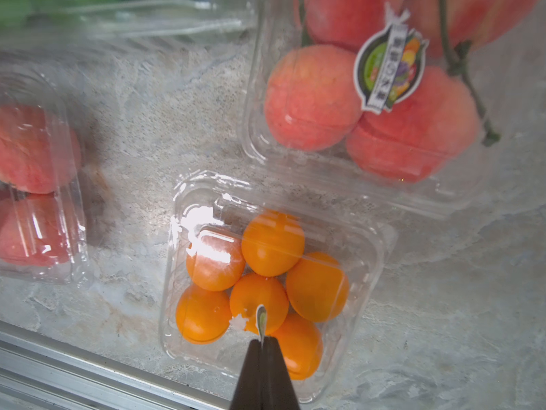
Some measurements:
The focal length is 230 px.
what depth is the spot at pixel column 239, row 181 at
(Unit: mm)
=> 134 millimeters
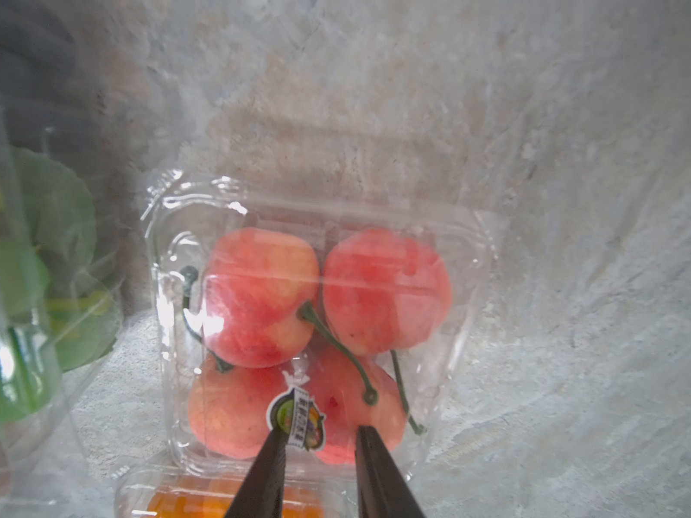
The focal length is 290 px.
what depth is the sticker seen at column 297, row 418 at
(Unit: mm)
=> 94 millimeters
